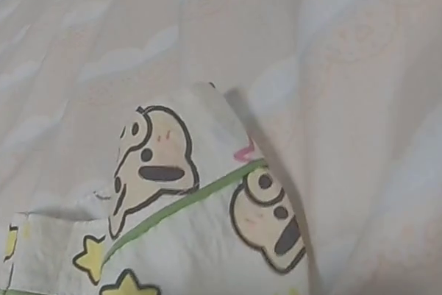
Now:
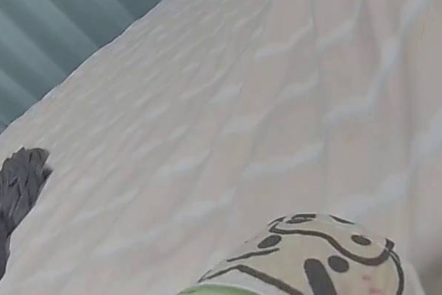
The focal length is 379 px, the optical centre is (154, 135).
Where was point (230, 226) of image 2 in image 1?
[58, 150]
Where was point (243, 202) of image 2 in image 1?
[76, 115]
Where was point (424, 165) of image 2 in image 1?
[321, 46]
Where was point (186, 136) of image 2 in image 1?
[28, 36]
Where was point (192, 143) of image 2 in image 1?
[32, 43]
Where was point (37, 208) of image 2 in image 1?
out of view
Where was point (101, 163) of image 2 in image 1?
out of view
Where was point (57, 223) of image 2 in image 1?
out of view
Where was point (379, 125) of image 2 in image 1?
out of view
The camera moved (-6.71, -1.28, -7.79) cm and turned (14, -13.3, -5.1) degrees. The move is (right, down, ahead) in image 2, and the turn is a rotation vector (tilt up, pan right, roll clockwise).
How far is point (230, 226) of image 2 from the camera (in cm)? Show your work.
In image 1: (58, 150)
Lens distortion: small
Corrected for the turn = (58, 150) rotated by (-14, 13.3, 5.1) degrees = (141, 239)
Shift in x = 141 - 230 = -89 px
Pixels from centre = 141 - 154 = -13 px
Depth = (focal length * move right - pixels from centre * move ahead) / shift = (379 * (-6.71) - (-13) * (-7.79)) / (-89) = (-2543.09 - 101.27) / (-89) = -2644.36 / (-89) = 29.7 cm
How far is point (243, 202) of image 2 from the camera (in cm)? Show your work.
In image 1: (76, 115)
Lens distortion: small
Corrected for the turn = (76, 115) rotated by (-14, 13.3, 5.1) degrees = (163, 205)
Shift in x = 163 - 243 = -80 px
Pixels from centre = 163 - 154 = 9 px
Depth = (focal length * move right - pixels from centre * move ahead) / shift = (379 * (-6.71) - 9 * (-7.79)) / (-80) = (-2543.09 - (-70.11)) / (-80) = -2472.98 / (-80) = 30.9 cm
